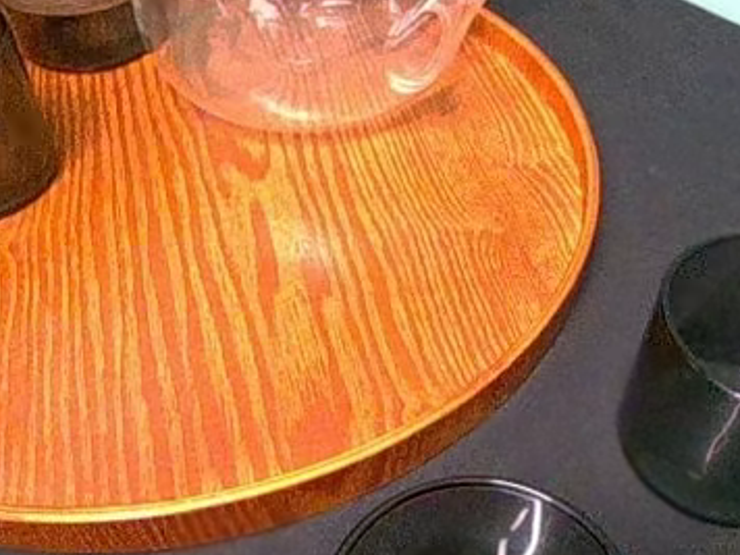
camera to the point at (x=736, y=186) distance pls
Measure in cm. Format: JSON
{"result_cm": 33.0}
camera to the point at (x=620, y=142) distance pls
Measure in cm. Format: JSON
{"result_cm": 35.4}
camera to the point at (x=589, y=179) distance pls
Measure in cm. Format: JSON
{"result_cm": 30.8}
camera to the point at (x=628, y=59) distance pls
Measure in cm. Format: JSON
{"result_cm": 39.9}
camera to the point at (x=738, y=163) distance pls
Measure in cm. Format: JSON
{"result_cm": 34.0}
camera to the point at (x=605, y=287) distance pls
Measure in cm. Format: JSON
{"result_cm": 29.2}
